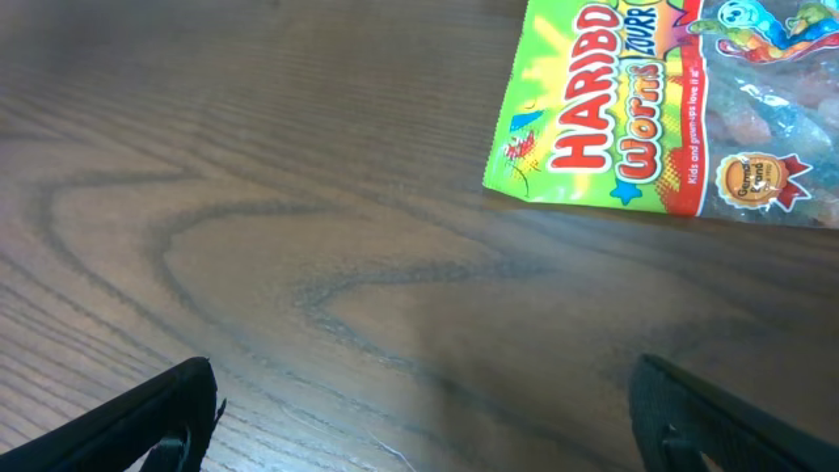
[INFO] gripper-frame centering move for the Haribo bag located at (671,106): Right by 0.113 m, up by 0.045 m.
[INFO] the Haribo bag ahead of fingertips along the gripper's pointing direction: 0.122 m.
